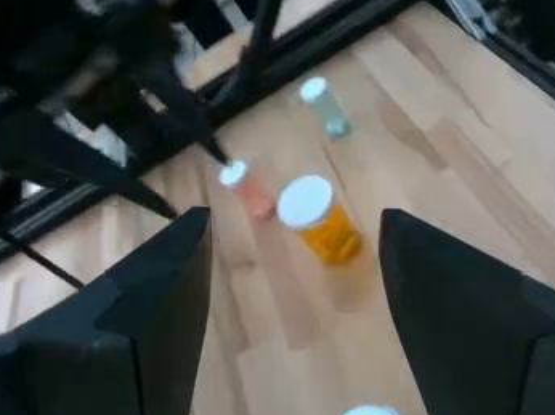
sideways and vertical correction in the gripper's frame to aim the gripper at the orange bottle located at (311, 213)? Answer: 0.033 m to the right, then 0.122 m down
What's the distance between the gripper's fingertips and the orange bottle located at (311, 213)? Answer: About 0.268 m
